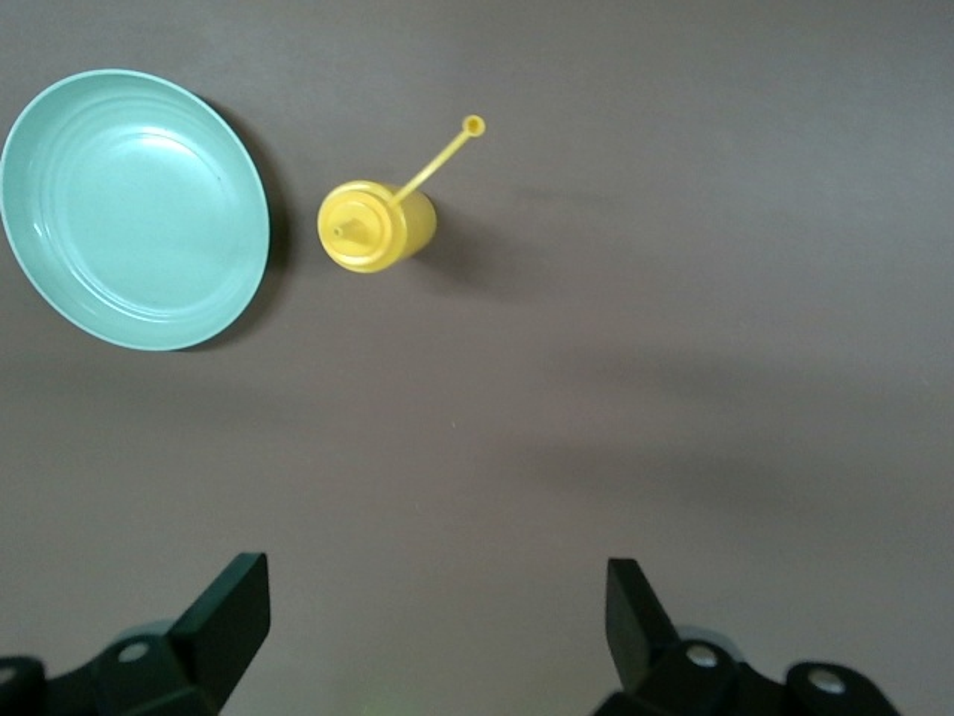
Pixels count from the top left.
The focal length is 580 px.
sideways offset the yellow plastic squeeze bottle vs gripper
(A) left: 4.1 cm (B) right: 4.1 cm
(A)
Would you say the end effector should go up or down, in its camera view, to point directly at the yellow plastic squeeze bottle?
(A) down (B) up
(B)
How much should the claw move across and up or down to aim at the mint-green plate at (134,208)?
(A) right: 25.1 cm and up: 14.4 cm (B) right: 25.1 cm and down: 14.4 cm (C) left: 25.1 cm and down: 14.4 cm (D) left: 25.1 cm and up: 14.4 cm
(D)
What advance is still needed to bring the fingertips level with the yellow plastic squeeze bottle?
(A) 14.4 cm (B) 23.5 cm (C) 8.8 cm (D) 5.4 cm
(A)
How far must I push the gripper forward so the fingertips line up with the mint-green plate?
(A) 5.8 cm (B) 29.5 cm (C) 10.0 cm (D) 17.2 cm
(B)
